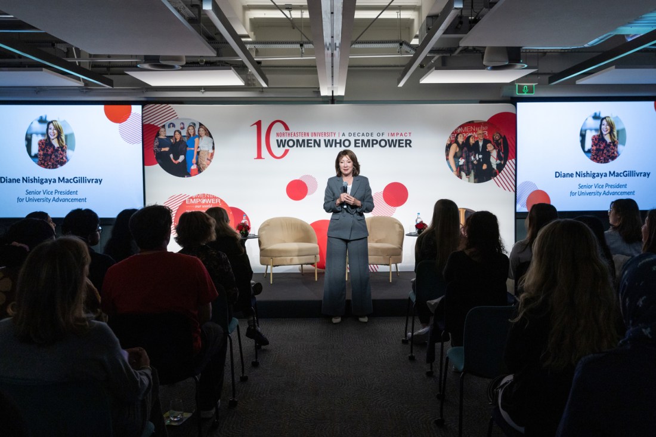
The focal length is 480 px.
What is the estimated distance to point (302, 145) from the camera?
294 inches

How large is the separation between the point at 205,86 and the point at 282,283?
361cm

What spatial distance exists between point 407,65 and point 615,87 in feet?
13.5

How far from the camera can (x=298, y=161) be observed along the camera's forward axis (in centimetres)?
748

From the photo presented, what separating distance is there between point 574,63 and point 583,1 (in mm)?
4824

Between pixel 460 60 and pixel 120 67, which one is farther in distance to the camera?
pixel 120 67

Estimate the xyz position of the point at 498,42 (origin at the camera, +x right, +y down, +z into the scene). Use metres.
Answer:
(1.72, -1.78, 4.83)

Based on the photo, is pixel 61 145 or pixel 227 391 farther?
pixel 61 145

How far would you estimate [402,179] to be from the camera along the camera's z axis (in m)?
7.50

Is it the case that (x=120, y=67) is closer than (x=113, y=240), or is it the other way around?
(x=113, y=240)

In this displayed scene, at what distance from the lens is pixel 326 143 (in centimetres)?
747

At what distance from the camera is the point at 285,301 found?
17.4 ft

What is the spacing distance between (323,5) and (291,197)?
3943mm

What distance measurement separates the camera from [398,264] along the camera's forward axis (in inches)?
299

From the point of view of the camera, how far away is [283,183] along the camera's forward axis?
7480 mm

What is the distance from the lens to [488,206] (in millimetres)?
7551

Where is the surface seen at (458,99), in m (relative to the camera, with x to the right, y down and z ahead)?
(2.16, -1.95, 7.89)

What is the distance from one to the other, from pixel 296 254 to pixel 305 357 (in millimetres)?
2610

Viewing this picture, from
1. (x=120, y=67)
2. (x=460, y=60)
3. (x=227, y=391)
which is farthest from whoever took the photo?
(x=120, y=67)

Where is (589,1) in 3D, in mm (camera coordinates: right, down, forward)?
(1996, -1655, 3650)

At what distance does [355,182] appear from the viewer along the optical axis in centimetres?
497

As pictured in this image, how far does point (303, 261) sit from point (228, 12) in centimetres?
335

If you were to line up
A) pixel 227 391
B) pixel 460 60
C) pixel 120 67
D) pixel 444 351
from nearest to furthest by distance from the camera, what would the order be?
pixel 227 391 < pixel 444 351 < pixel 460 60 < pixel 120 67
